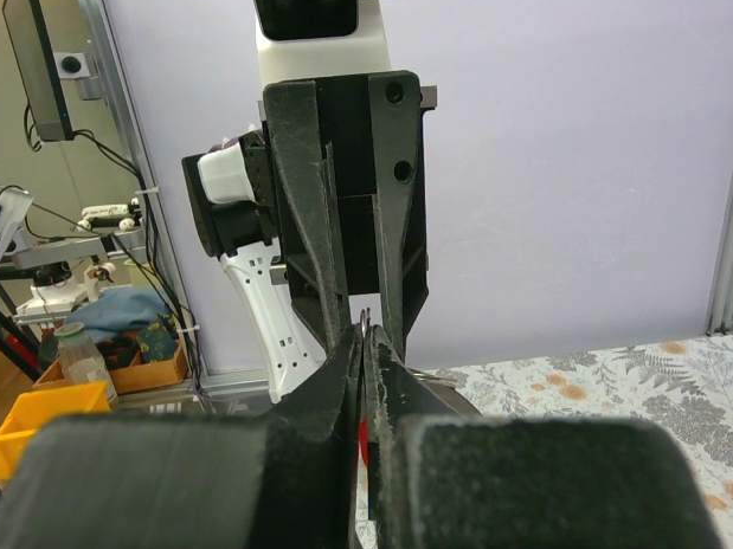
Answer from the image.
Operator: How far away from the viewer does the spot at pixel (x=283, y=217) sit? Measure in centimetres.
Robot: 21
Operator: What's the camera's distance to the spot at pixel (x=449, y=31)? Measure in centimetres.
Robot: 70
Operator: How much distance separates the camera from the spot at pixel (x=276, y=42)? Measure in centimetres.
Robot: 20
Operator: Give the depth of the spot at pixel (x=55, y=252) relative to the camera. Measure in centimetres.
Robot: 77
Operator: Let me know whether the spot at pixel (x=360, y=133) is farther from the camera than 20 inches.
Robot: no
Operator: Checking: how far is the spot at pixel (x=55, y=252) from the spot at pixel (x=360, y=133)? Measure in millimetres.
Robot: 768
